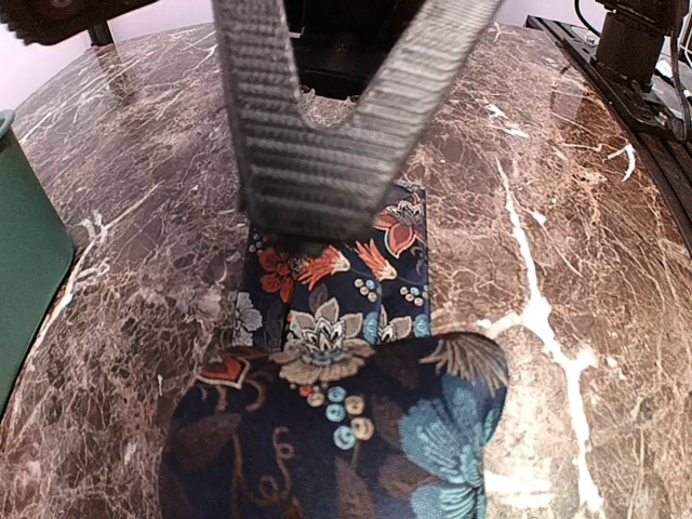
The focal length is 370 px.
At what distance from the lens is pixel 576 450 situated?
9.8cm

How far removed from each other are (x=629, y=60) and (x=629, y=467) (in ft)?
1.08

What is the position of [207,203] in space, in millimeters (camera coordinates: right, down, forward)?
(-68, -30, 184)

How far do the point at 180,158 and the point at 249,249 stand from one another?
10.5 centimetres

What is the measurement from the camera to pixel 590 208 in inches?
6.55

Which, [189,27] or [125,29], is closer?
[189,27]

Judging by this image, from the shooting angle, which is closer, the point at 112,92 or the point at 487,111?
the point at 487,111

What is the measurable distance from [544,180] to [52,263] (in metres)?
0.26

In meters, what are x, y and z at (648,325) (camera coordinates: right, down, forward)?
(0.138, 0.029, 0.122)

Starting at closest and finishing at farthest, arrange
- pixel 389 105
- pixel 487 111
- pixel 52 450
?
pixel 389 105, pixel 52 450, pixel 487 111

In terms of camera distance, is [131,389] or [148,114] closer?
[131,389]

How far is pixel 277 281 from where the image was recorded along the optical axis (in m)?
0.14

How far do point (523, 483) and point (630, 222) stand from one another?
0.15m

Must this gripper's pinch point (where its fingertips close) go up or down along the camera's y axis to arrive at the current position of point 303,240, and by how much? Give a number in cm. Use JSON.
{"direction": "up", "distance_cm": 5.7}

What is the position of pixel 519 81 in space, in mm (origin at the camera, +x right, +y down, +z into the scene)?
(151, -148, 257)

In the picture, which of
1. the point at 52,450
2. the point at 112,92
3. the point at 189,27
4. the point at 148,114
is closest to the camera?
the point at 52,450

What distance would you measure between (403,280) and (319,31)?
93 mm

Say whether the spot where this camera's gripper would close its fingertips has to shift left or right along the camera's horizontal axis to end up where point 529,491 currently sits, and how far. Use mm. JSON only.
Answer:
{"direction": "right", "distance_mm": 60}

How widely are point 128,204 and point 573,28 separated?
0.57 m

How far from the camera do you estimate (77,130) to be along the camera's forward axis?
0.27 metres

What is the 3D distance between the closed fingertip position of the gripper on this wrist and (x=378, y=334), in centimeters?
4.4

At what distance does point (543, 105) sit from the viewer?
0.766 feet

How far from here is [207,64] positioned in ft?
1.03

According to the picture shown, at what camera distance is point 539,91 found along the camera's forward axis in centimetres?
24.7

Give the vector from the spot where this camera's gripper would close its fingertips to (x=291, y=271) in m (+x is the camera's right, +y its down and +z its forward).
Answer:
(-0.019, -0.050, 0.046)

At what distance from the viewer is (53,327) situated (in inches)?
5.59

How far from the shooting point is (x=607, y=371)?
114 millimetres
